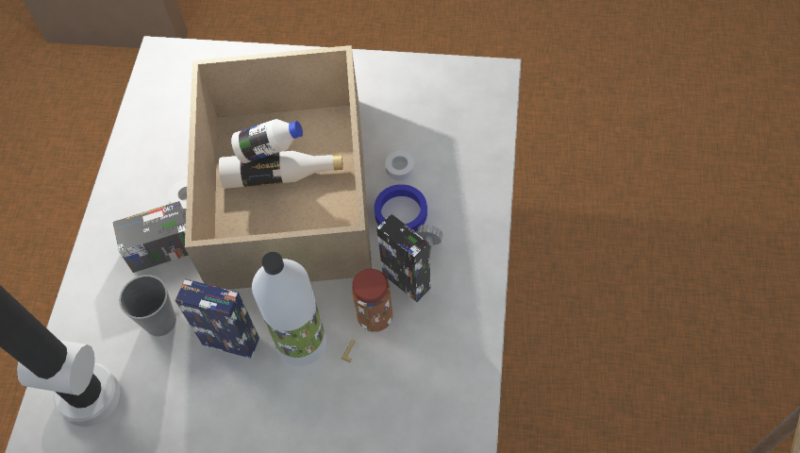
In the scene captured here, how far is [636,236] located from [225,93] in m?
1.238

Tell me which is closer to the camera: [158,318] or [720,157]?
[158,318]

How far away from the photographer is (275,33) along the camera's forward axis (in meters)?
2.850

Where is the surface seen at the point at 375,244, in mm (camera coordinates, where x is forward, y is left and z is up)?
(1652, 46, -34)

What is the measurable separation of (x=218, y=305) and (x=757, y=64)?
1.994m

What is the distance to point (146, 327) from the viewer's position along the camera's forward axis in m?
1.532

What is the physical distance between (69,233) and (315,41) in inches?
37.60

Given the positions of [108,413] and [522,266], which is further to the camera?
[522,266]

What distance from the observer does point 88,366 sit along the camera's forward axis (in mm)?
1407

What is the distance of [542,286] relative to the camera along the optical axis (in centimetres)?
237.0

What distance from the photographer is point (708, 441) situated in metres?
2.149

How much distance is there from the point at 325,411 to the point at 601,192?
129.0 centimetres

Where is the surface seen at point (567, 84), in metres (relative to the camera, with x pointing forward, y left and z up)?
(2.699, -0.508, 0.431)

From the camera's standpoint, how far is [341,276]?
1.614 meters

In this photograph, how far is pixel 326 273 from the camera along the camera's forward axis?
1596 millimetres

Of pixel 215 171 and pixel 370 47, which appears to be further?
pixel 370 47

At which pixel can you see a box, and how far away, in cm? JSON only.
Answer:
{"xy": [404, 257], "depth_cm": 147.2}

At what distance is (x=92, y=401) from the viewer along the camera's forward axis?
1.482m
